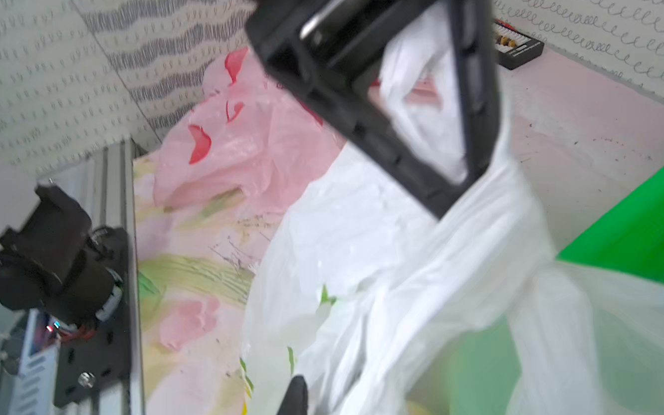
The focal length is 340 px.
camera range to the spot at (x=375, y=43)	9.0 centimetres
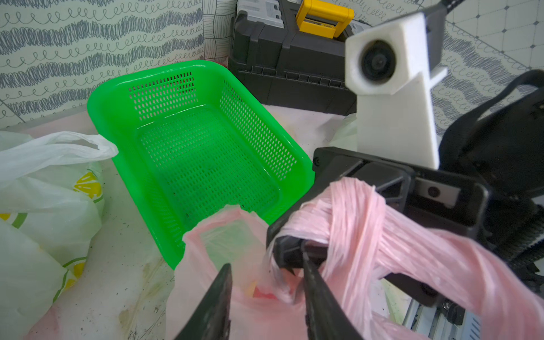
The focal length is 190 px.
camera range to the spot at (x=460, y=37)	46.0 centimetres
